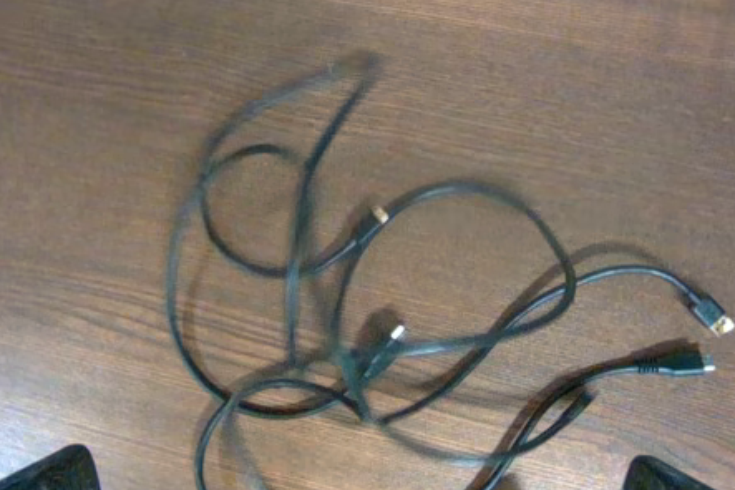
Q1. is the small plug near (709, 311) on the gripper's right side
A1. yes

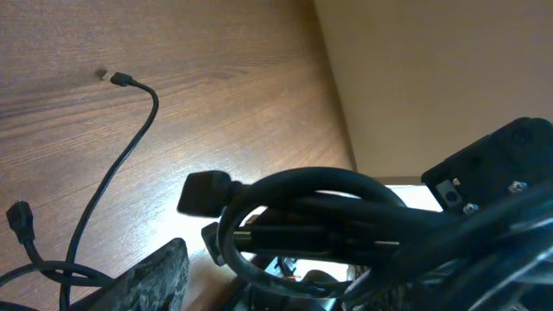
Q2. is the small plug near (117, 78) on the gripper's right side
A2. no

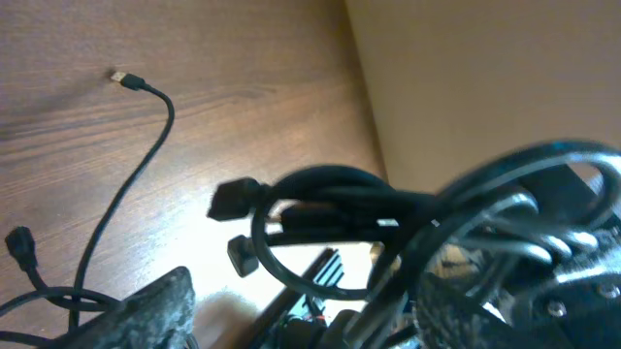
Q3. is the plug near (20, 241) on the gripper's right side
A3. no

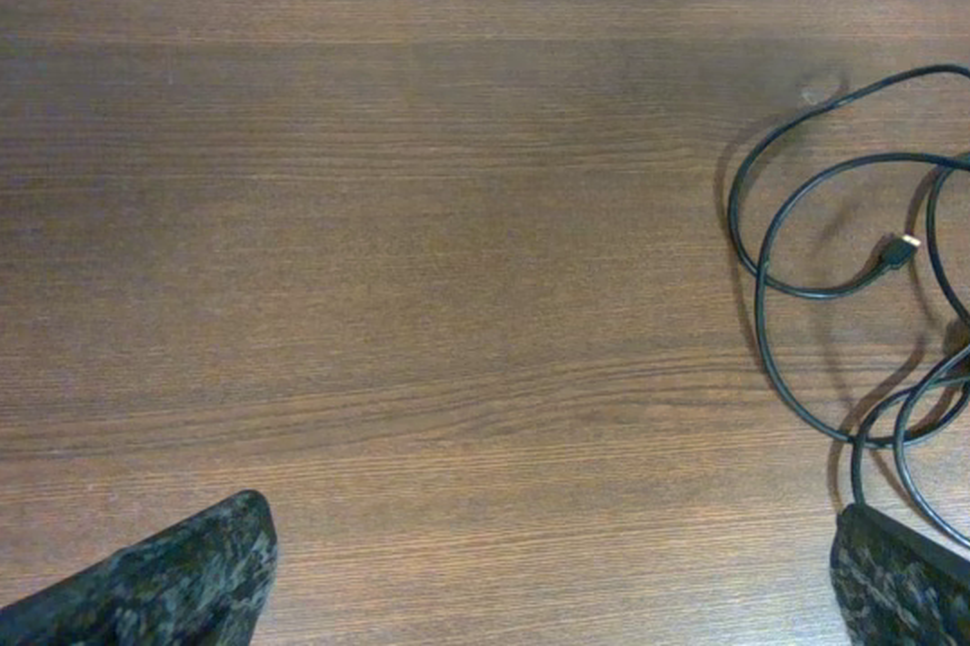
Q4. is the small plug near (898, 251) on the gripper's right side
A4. yes

